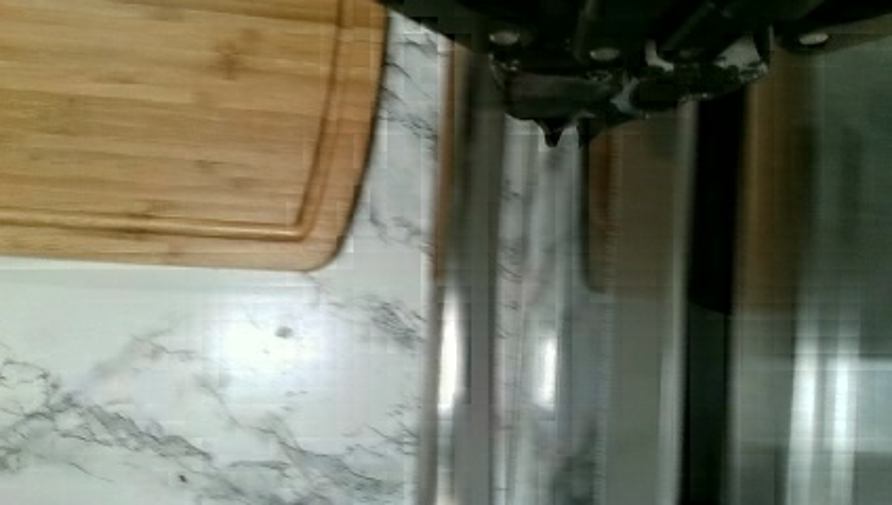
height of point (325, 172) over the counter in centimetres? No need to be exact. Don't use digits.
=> Two centimetres
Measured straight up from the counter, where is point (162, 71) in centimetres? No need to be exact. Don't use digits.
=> Two centimetres
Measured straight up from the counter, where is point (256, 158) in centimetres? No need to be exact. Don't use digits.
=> Two centimetres
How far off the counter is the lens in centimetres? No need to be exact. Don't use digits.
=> Thirty-six centimetres
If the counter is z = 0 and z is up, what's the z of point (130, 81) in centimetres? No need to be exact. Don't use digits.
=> Two centimetres
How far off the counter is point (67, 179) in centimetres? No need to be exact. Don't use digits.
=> Two centimetres
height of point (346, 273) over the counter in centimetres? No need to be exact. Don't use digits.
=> Zero centimetres
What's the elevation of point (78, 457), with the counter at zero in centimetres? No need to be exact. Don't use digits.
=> Zero centimetres
